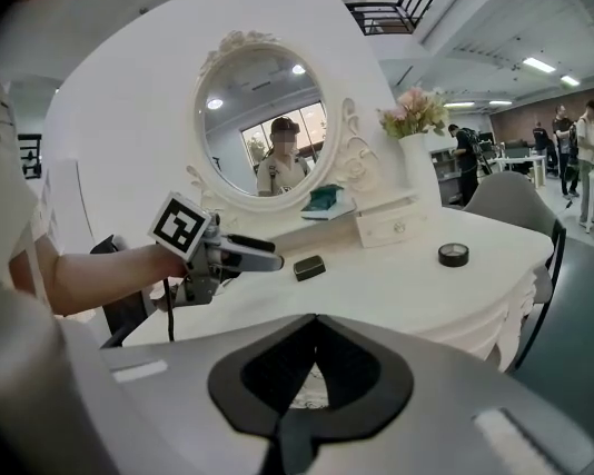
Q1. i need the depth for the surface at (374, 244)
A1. around 35.6 cm

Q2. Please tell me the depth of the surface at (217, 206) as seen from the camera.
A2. around 58.6 cm

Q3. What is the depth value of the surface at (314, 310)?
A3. around 24.4 cm

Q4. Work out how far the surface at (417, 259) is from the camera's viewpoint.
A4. around 24.8 cm

